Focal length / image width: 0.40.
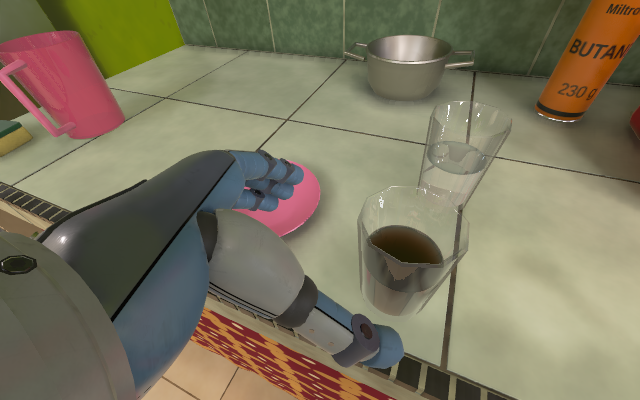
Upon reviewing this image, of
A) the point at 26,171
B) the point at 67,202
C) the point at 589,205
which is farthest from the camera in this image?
the point at 26,171

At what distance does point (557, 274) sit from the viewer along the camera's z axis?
25.2 cm

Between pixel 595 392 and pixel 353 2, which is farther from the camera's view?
pixel 353 2

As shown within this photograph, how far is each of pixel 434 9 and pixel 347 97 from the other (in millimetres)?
253

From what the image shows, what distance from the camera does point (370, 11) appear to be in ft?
1.93

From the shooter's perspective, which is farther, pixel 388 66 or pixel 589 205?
pixel 388 66

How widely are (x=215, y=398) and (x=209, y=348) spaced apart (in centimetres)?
16.1

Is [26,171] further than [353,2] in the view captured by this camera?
No

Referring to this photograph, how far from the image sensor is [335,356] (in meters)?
0.10

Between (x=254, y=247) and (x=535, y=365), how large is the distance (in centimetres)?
24.5

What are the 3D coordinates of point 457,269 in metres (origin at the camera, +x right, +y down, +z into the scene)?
(0.133, 0.067, 0.261)

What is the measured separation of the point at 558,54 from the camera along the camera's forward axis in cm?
51.3

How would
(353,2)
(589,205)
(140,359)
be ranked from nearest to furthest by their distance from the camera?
(140,359), (589,205), (353,2)

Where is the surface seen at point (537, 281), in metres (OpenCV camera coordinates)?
(0.200, 0.075, 0.248)

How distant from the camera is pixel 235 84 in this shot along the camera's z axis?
0.60 meters

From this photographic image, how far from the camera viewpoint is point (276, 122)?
18.80 inches

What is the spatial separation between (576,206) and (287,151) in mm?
367

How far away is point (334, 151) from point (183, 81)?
0.46 metres

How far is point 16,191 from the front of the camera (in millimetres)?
381

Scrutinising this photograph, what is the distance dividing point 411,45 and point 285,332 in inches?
22.65

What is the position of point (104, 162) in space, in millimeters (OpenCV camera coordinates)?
(-335, -58, 420)

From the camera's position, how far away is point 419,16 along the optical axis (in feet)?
1.84

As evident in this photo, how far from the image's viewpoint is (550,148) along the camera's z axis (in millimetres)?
385
